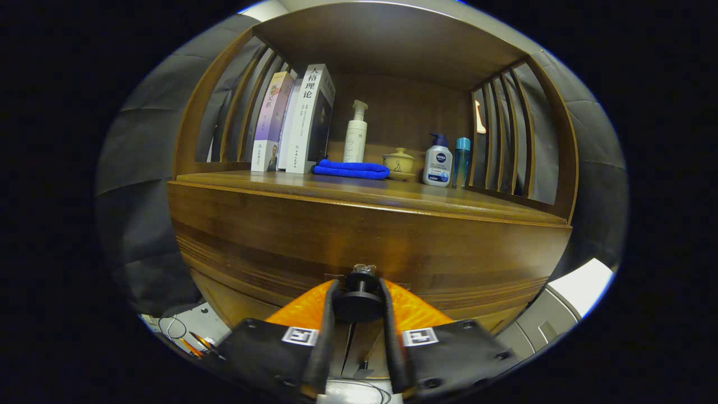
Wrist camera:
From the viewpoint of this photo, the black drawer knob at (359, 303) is 4.2 in away.
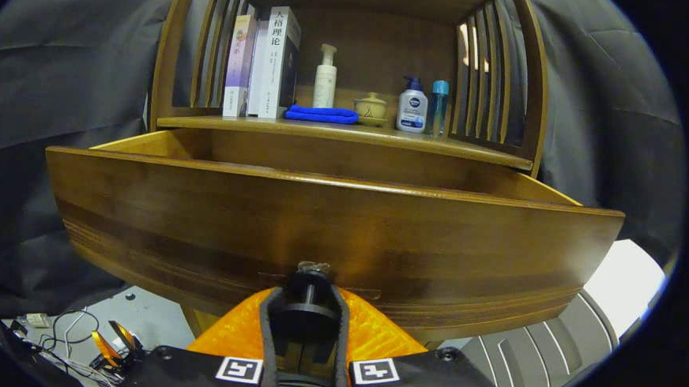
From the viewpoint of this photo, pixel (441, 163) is 14.9 in away.
